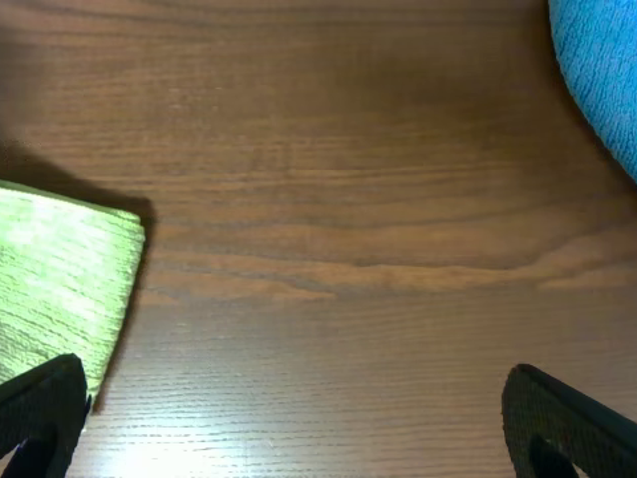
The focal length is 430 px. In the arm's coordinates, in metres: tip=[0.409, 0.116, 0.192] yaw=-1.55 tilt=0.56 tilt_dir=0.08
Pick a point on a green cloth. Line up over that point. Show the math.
Green cloth: at (17, 303)
Going straight down, the gripper lands at: (304, 327)
Offset right in the picture: about -0.184 m
Offset up in the picture: about 0.015 m
Picture right, in the arm's axes = (cos(yaw), sin(yaw)) = (cos(-1.55), sin(-1.55)) = (0.021, -1.000)
Picture up, in the arm's axes = (-sin(yaw), cos(yaw)) = (1.000, 0.021)
Move = offset right * picture right + offset up * picture up = -0.184 * (0.021, -1.000) + 0.015 * (1.000, 0.021) = (0.011, 0.184) m
Target = tip + move = (0.409, 0.116) + (0.011, 0.184) = (0.420, 0.300) m
Length of the move = sqrt(0.011^2 + 0.184^2) = 0.184 m
Lined up already (within 0.02 m)? 0.184 >= 0.02, so no
